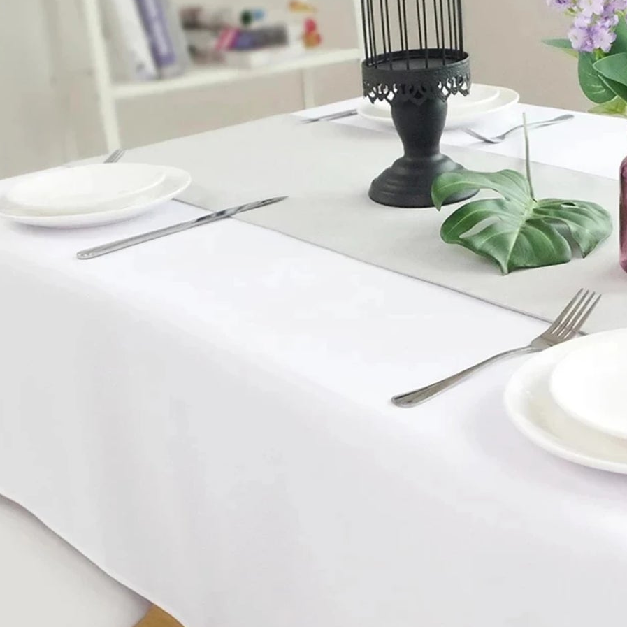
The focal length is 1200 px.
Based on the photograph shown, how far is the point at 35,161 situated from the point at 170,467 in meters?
1.87

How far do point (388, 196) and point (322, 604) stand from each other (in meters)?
0.54

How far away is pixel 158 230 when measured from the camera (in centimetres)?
127

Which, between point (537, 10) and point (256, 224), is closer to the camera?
point (256, 224)

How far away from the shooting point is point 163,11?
262 centimetres

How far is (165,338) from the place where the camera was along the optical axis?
40.5 inches

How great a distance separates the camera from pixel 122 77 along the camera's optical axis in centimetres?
259

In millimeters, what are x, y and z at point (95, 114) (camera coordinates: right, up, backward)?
(-506, 463, -2798)

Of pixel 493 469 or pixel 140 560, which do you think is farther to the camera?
pixel 140 560

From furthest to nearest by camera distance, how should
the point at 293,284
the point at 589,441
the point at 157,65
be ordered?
the point at 157,65
the point at 293,284
the point at 589,441

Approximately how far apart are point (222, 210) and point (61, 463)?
33 centimetres

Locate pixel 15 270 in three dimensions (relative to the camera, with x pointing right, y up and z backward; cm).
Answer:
(-30, 4, -123)

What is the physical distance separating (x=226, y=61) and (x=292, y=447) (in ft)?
6.41

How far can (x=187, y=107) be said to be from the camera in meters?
2.91

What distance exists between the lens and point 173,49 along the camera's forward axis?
2.65m

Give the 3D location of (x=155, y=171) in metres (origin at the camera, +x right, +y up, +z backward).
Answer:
(-0.19, 0.17, -1.43)

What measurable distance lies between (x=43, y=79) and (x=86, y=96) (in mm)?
102

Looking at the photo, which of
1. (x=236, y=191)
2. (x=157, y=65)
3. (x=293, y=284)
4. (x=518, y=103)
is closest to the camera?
(x=293, y=284)

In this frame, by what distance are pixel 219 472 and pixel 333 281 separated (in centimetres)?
21

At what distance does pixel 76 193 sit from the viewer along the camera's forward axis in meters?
1.41

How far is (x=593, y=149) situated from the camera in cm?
147

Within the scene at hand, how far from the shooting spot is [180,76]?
2.66 m
